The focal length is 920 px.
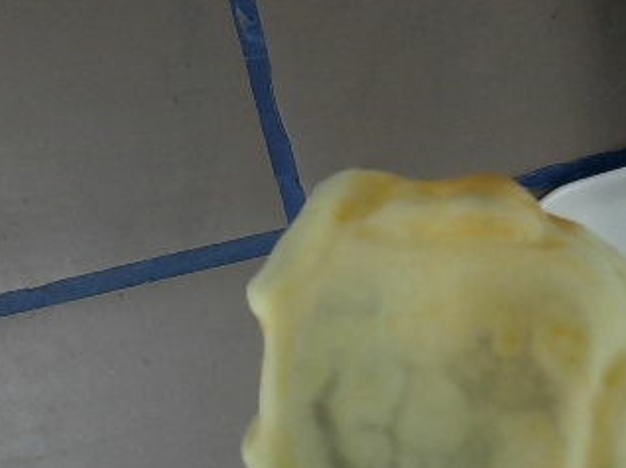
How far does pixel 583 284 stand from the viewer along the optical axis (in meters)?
0.15

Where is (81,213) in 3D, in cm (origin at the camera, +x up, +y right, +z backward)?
(0.8, -9.6, -39.1)

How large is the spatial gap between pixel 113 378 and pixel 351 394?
0.903 feet

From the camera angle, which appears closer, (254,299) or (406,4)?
(254,299)

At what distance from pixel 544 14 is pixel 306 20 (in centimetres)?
9.8

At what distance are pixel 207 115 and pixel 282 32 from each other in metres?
0.04

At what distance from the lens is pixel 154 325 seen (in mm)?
404

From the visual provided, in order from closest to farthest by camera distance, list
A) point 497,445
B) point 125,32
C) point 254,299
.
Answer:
point 497,445 → point 254,299 → point 125,32

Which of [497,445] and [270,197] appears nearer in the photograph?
[497,445]

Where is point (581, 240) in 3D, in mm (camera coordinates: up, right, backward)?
(-1, 47, -160)

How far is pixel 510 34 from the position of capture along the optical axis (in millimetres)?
380

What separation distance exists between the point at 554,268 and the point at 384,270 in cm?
2.9

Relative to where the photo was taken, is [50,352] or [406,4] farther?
[50,352]

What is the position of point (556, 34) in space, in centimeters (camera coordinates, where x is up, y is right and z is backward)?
(8.3, 10.1, -38.1)

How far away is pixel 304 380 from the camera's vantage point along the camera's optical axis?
156 mm

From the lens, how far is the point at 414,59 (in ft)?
1.25

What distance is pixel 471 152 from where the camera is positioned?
39.1cm

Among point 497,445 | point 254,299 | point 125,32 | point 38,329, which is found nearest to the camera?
point 497,445

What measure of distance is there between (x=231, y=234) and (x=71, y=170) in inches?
2.75

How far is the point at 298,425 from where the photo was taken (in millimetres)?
154

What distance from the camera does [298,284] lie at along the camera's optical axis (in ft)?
0.53

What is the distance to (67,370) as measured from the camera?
0.41m

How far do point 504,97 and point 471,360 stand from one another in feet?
0.84
